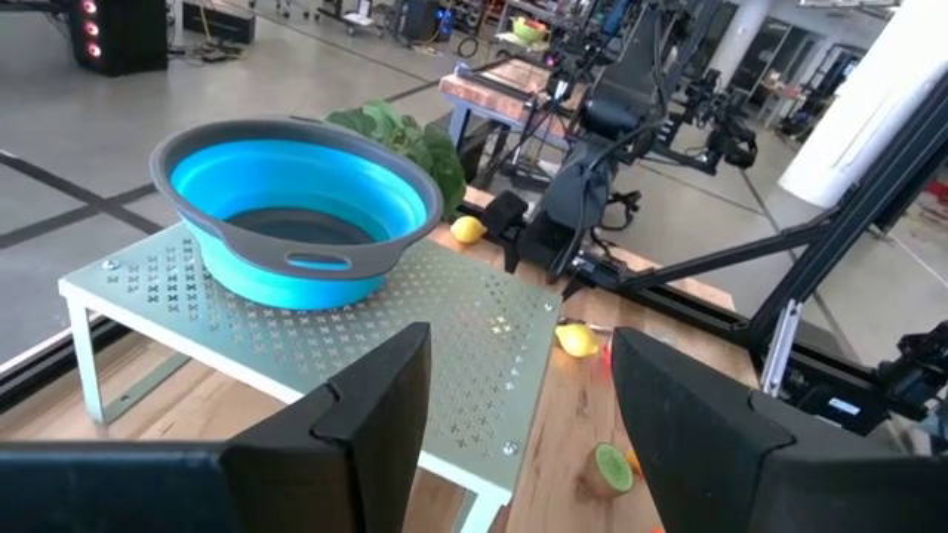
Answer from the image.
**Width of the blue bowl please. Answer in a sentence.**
The real-world width of the blue bowl is close to 6.6 in.

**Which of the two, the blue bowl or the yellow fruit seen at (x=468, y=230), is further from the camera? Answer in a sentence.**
Of the two, the blue bowl and the yellow fruit seen at (x=468, y=230), the farther is the yellow fruit.

